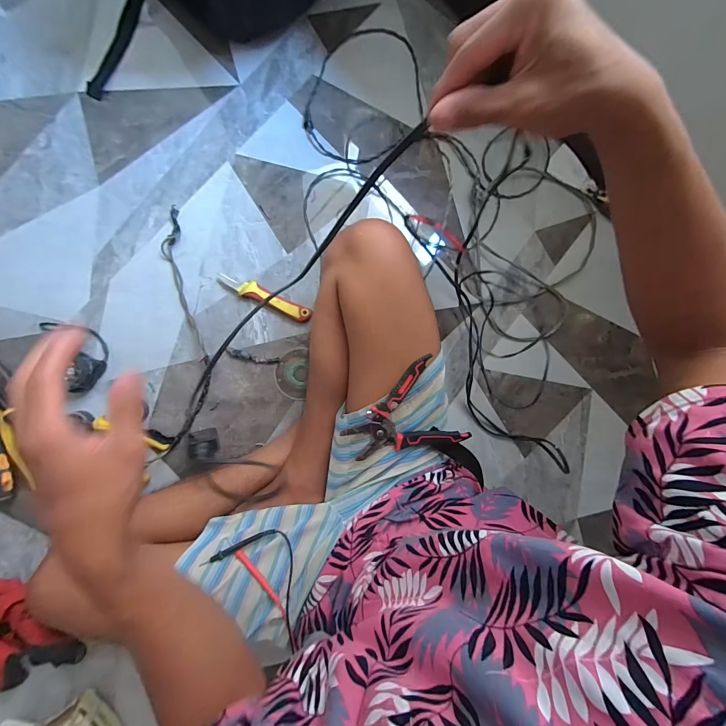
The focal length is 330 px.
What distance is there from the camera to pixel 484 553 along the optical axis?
288mm

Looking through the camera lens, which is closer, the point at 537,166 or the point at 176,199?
the point at 176,199

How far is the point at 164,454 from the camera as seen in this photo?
554mm

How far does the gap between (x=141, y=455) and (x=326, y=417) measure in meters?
0.263

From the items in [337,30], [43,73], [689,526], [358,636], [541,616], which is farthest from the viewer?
[337,30]

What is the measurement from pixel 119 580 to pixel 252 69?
0.788m

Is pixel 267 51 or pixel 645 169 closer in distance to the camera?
pixel 645 169

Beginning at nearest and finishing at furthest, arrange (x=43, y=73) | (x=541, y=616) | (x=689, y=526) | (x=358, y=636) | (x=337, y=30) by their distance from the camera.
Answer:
(x=689, y=526) < (x=541, y=616) < (x=358, y=636) < (x=43, y=73) < (x=337, y=30)

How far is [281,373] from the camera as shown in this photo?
59.5cm

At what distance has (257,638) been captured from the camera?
1.432 feet

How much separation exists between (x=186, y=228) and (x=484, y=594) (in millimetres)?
669

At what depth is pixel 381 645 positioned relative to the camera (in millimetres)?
308

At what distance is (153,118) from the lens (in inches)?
23.10

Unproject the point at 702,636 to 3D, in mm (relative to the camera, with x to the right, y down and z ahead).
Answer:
(158, 128, 155)

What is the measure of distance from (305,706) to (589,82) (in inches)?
20.44

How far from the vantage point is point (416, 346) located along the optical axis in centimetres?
42.9

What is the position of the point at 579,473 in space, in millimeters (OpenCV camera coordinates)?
(438, 225, 672)

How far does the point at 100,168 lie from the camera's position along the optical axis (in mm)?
567

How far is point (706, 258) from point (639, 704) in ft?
0.915

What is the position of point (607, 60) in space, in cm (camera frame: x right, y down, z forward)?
(13.9, -17.2, 18.9)

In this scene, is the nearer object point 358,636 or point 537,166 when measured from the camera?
point 358,636

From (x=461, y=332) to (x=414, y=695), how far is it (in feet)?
1.745

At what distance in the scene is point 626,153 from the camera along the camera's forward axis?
234 mm
